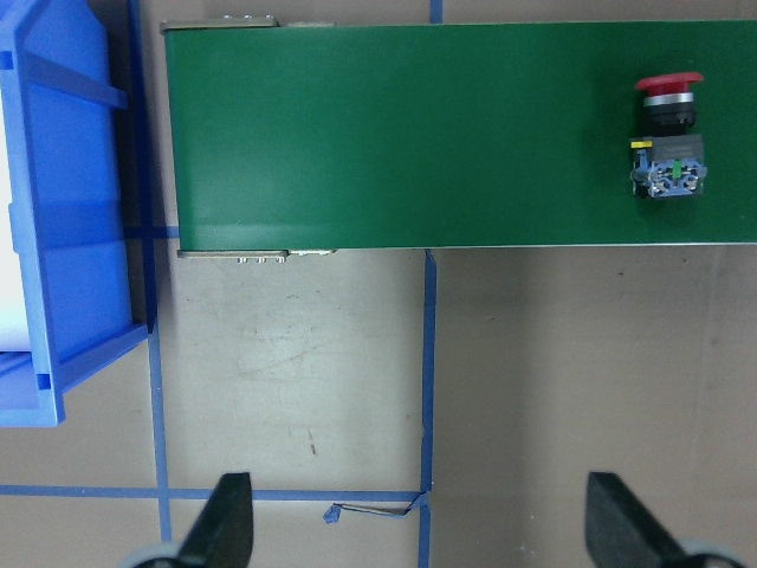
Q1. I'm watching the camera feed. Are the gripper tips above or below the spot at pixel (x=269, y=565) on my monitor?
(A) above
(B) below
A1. (A) above

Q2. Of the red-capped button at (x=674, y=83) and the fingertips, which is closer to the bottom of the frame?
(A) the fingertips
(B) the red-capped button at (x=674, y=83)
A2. (A) the fingertips

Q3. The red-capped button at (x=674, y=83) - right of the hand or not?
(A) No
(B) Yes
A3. (B) Yes

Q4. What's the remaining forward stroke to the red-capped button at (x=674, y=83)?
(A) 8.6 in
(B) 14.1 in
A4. (A) 8.6 in

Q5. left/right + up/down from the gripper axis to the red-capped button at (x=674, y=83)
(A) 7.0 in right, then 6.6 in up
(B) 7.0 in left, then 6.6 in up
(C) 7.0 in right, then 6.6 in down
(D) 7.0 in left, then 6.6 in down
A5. (A) 7.0 in right, then 6.6 in up

